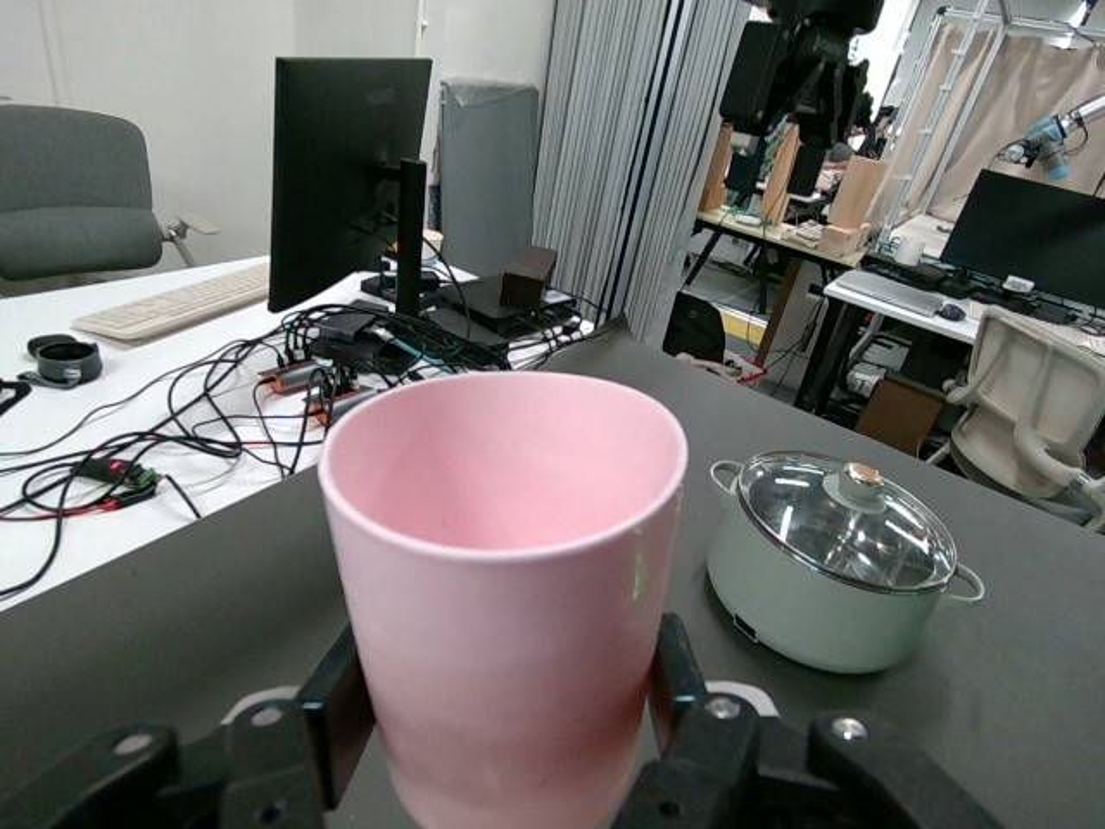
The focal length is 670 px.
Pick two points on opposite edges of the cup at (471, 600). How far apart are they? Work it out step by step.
Actual span ≈ 5.6 cm
Edge pixels: (346, 600), (663, 600)
Apparent span = 663 - 346 = 317 px
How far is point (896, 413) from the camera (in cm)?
263.8
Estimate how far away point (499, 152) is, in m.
2.44
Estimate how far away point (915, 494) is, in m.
1.07
